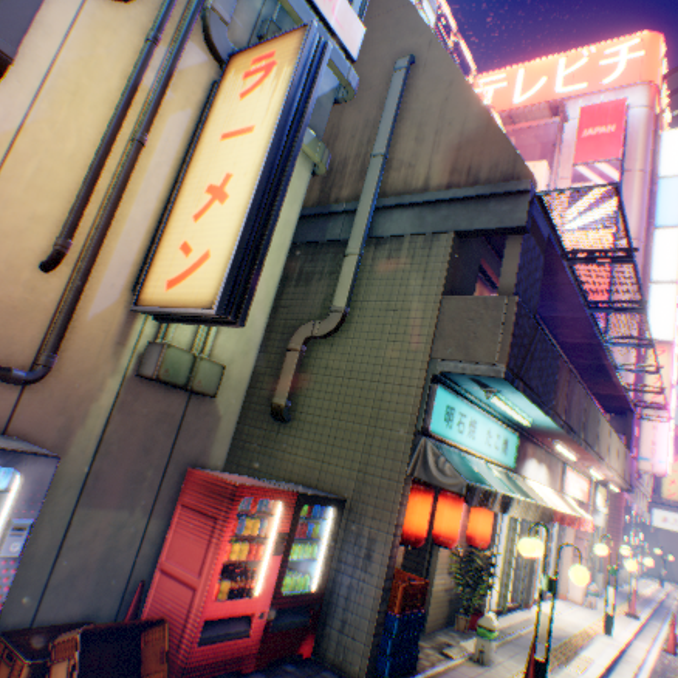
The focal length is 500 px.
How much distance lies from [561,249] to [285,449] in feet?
20.4

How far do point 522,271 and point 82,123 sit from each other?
6190mm

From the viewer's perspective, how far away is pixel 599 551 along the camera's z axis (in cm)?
1356

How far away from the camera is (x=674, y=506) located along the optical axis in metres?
42.7

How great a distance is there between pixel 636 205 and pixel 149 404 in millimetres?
30340

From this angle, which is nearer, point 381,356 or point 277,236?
point 277,236

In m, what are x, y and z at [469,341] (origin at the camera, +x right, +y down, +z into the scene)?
(1.94, 0.02, 7.29)

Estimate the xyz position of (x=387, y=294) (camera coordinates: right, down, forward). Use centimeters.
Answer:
(84, -77, 836)

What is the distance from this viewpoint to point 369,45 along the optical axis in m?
11.0

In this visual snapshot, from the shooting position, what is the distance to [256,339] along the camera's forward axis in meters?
7.06

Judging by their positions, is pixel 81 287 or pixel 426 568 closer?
pixel 81 287

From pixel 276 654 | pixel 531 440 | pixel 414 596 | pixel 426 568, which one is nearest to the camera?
pixel 276 654

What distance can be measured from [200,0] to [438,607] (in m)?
10.7

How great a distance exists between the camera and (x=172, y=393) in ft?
19.8

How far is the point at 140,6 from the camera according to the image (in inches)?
210

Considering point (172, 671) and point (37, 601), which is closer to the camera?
point (37, 601)

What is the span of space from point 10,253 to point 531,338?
22.7ft

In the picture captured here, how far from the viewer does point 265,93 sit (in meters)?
5.22

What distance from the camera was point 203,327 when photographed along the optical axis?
6.23 meters

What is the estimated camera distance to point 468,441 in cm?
855

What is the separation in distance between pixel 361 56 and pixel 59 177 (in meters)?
8.50

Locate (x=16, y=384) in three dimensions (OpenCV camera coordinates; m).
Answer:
(-2.90, 0.40, 4.54)

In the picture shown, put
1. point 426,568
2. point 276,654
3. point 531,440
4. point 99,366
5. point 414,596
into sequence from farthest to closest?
point 531,440 → point 426,568 → point 414,596 → point 276,654 → point 99,366
